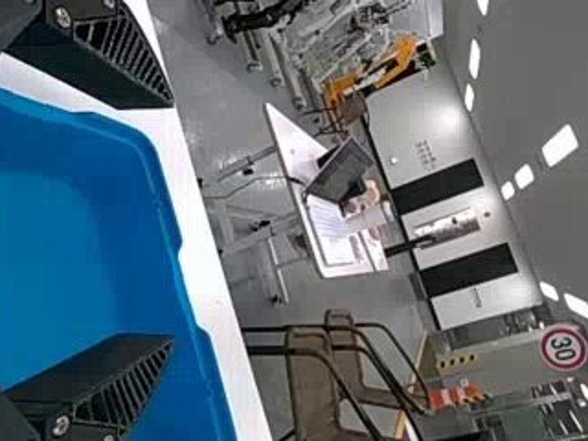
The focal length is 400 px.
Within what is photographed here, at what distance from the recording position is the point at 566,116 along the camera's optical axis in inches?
165.10

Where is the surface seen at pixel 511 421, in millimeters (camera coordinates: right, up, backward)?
(5011, -4639, -8814)

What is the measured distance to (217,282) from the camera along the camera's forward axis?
0.57 meters

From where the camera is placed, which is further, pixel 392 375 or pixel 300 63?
pixel 300 63

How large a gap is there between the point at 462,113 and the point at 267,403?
7.52 m

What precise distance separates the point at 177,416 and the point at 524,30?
5438 millimetres

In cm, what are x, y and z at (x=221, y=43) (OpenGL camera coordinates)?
(-58.9, 145.4, -329.3)

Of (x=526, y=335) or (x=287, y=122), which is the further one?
(x=526, y=335)

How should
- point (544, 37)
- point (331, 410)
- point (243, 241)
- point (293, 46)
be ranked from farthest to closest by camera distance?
1. point (293, 46)
2. point (544, 37)
3. point (331, 410)
4. point (243, 241)

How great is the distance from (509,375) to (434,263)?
2943 millimetres

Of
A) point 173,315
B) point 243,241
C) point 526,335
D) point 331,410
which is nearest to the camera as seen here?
point 173,315

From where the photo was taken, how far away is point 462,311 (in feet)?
30.60

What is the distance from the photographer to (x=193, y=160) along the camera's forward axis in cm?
226.4

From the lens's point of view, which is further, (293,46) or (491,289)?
(491,289)

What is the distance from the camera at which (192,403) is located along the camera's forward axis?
0.36 m

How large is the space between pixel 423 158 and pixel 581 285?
12.359ft

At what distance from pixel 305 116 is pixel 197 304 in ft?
14.90

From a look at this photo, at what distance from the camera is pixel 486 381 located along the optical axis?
716.7 cm

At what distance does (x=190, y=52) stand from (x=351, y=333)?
2119 mm

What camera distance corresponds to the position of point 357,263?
157.2 cm

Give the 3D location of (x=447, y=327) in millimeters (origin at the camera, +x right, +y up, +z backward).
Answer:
(3745, -2623, -9484)

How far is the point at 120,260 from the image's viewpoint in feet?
1.30

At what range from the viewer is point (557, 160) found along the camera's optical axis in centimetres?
491.0
